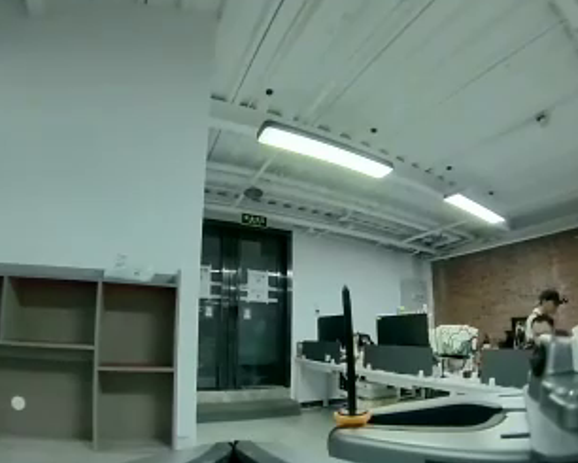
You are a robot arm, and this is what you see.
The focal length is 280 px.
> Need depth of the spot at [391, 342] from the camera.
Approximately 2.542 m
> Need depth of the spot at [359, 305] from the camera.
Approximately 4.480 m
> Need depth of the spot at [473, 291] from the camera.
Approximately 4.600 m
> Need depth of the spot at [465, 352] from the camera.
Approximately 2.791 m
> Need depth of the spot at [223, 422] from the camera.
Approximately 2.687 m
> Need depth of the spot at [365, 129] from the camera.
Approximately 2.674 m
